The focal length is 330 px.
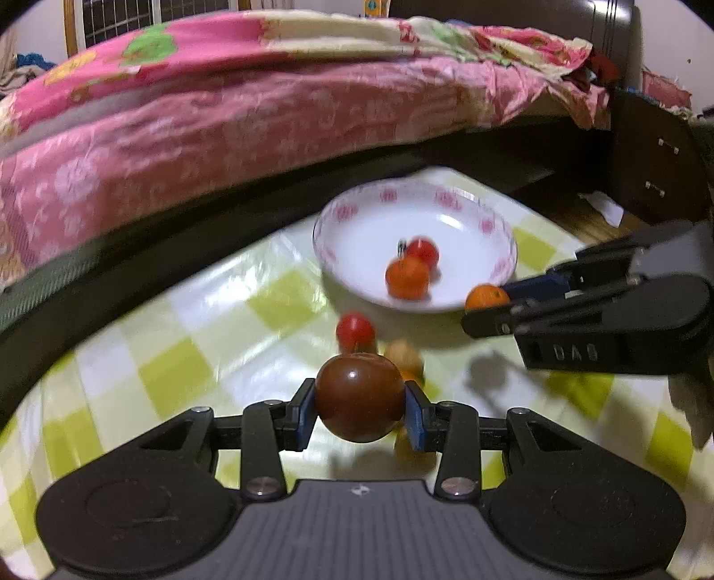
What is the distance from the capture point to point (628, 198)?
98.1 centimetres

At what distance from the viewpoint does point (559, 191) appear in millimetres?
1054

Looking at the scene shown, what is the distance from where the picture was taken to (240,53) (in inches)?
9.82

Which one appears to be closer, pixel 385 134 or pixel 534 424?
pixel 534 424

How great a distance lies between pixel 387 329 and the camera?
10.21 inches

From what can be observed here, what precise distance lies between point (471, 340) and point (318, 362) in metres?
0.119

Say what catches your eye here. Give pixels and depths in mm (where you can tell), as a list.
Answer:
- dark cabinet (655, 160)
- dark brown-red tomato (360, 397): 124 mm

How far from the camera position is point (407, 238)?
0.324 m

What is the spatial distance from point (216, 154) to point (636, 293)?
1.057ft

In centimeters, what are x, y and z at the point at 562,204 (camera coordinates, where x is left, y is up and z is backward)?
(-72.7, 37.7, -99.1)

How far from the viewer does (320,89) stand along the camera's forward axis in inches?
11.41

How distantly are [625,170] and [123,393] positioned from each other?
1582 millimetres

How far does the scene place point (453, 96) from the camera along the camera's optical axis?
1.280 ft

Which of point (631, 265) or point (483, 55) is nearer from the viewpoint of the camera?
point (631, 265)

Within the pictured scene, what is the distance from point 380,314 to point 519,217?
0.228 m

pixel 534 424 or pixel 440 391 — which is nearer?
pixel 534 424

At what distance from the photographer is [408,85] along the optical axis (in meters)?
0.346

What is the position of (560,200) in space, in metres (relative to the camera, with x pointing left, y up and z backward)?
(-0.733, 0.397, -1.008)
